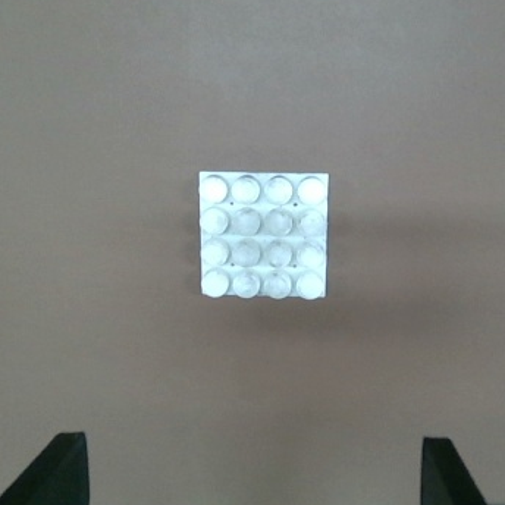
Input: How far away from the viewer does the white square studded plate seen at (262, 220) sit? Reply in plain English.
Output: The camera sees the white square studded plate seen at (262, 220) at a depth of 560 millimetres.
Input: will need to grip the white square studded plate seen at (262, 220), how wide is it
Reply in plain English.
Output: Side to side, the width of the white square studded plate seen at (262, 220) is about 124 millimetres.
